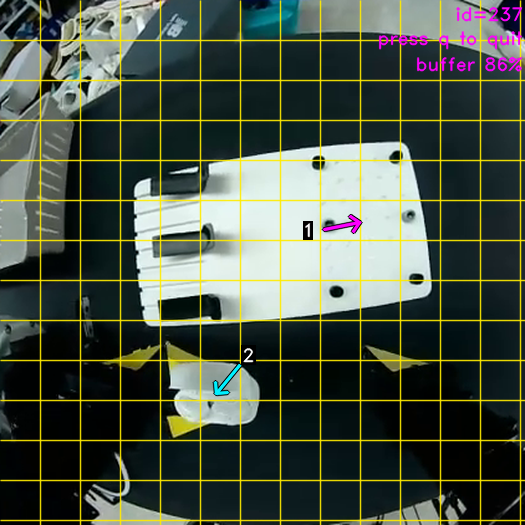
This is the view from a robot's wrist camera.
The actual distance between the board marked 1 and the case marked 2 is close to 18.9 cm.
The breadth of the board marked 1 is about 16.0 cm.
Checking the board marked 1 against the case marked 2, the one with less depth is the case.
